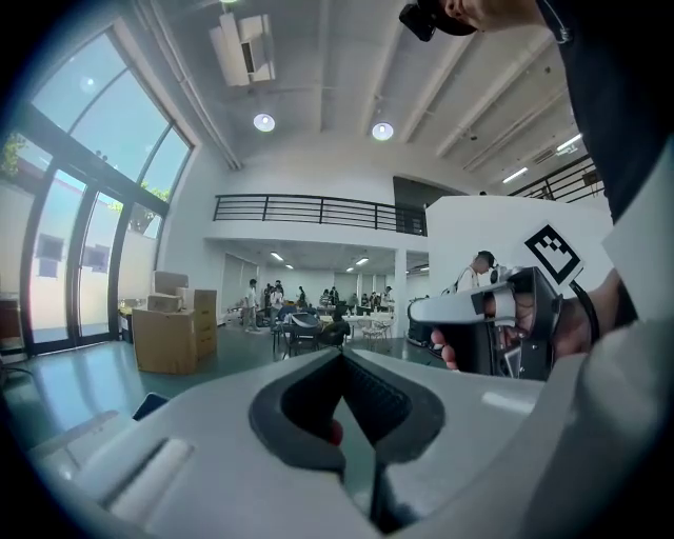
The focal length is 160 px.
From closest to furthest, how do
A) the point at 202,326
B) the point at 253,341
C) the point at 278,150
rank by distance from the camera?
the point at 202,326, the point at 253,341, the point at 278,150

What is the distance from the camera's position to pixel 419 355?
2.45 m

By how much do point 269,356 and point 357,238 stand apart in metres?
2.99

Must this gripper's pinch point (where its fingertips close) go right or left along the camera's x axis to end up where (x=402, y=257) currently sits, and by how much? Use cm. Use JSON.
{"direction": "right", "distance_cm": 159.9}

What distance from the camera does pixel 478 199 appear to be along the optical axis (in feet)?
7.46

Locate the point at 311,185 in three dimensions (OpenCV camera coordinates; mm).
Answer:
(-712, -2232, 3809)

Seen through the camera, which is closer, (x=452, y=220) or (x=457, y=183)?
(x=452, y=220)

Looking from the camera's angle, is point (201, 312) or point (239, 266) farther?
point (239, 266)

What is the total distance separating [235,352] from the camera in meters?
2.27

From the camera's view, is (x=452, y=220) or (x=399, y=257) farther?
(x=399, y=257)

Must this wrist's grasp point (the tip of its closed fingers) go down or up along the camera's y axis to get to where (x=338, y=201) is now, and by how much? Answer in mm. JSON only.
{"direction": "up", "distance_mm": 1826}

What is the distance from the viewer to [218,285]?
402.7 cm

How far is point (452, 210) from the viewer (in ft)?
9.69

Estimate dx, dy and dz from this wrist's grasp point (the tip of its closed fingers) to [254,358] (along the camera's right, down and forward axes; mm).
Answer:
(-1336, 1319, 2049)

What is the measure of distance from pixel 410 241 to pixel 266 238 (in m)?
3.45

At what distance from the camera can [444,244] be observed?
3.21 metres

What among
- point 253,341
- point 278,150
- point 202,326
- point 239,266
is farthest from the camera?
point 239,266

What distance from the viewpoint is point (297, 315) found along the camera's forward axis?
2.13m

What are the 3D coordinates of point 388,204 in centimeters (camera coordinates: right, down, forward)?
(130.2, -176.6, 391.7)

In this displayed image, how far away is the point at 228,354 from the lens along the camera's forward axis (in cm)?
212.4

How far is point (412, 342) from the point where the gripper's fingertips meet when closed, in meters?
3.77

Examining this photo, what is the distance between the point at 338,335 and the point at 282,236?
8.254ft

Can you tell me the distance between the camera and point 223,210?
3.49 meters

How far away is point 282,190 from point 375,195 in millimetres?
2446

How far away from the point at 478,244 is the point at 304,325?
10.602ft

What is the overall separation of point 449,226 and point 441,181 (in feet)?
7.46

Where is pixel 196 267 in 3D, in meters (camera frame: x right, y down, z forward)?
(-3.398, -0.088, 3.065)
